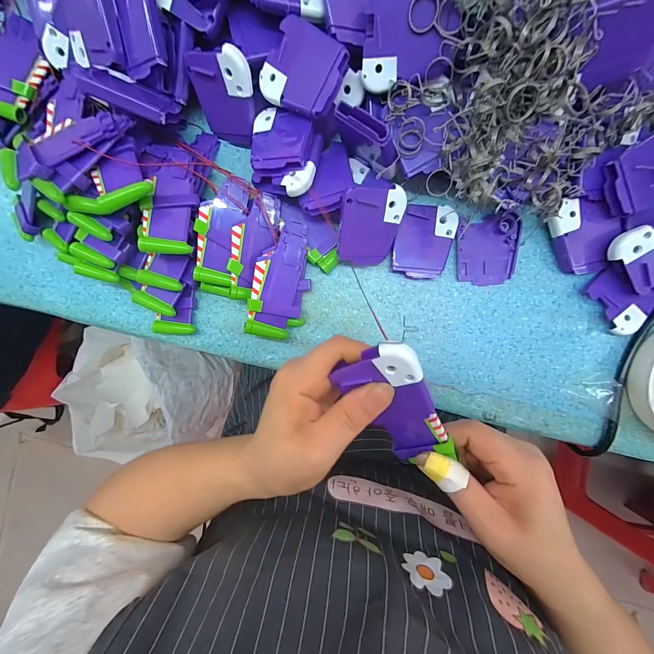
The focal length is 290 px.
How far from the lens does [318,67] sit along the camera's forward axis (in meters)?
0.20

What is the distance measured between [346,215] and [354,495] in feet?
0.82

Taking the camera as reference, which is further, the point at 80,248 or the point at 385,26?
the point at 80,248

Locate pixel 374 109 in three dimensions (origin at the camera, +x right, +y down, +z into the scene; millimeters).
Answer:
(37, -171, 225)

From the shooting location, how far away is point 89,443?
2.158 feet

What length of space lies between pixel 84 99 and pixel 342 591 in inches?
15.95

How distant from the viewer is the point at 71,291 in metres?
0.28

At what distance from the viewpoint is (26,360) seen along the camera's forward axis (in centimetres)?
57.1

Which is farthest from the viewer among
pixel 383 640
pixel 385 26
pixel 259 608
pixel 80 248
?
pixel 80 248

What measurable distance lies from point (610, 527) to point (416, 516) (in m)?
0.84

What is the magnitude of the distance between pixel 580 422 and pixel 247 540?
0.29m

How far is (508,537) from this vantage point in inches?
7.06

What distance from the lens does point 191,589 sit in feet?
0.60

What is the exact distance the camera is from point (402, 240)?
0.25 meters

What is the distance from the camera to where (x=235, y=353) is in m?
0.27

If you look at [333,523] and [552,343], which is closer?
[333,523]

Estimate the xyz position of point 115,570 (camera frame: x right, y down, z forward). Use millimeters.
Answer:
(-157, 181, 213)

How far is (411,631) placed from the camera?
0.15 meters

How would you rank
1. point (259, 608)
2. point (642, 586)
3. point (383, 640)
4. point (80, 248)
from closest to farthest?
point (383, 640) → point (259, 608) → point (80, 248) → point (642, 586)

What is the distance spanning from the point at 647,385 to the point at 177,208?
0.40m

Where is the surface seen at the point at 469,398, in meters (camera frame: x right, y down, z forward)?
(0.130, 0.065, 0.260)

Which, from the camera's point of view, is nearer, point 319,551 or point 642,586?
point 319,551

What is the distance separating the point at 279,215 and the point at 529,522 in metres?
0.28
